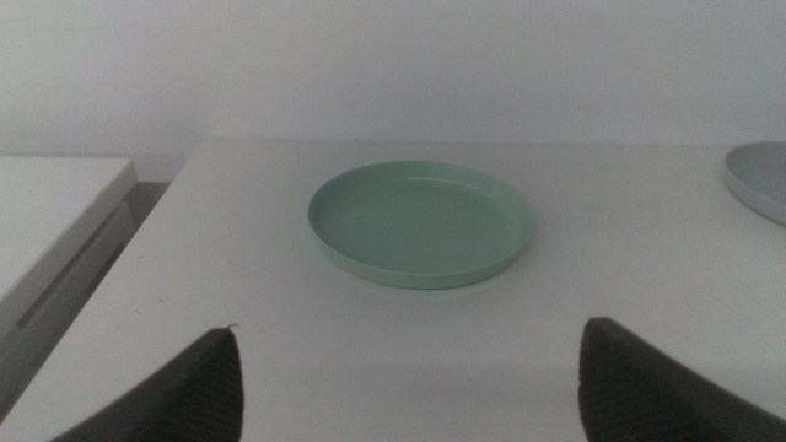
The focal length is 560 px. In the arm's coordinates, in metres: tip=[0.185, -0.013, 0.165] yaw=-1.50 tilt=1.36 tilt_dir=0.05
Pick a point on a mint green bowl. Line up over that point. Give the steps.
Mint green bowl: at (424, 225)
Where the gripper would land: below the picture
Error right in the picture ≈ 0.036 m
Error up in the picture ≈ 0.315 m
Picture right, in the arm's axes = (cos(yaw), sin(yaw)) = (cos(-1.50), sin(-1.50)) = (0.071, -0.997)
Picture up, in the arm's axes = (-sin(yaw), cos(yaw)) = (0.997, 0.071)
Move = error right · picture right + error up · picture up = 0.036 · (0.071, -0.997) + 0.315 · (0.997, 0.071) = (0.317, -0.014) m
Target = tip + move = (0.185, -0.013) + (0.317, -0.014) = (0.502, -0.027) m
Distance to move = √(0.317² + (-0.014)²) = 0.317 m
Lined up to begin with (within 0.02 m)? 0.317 ≥ 0.02, so no
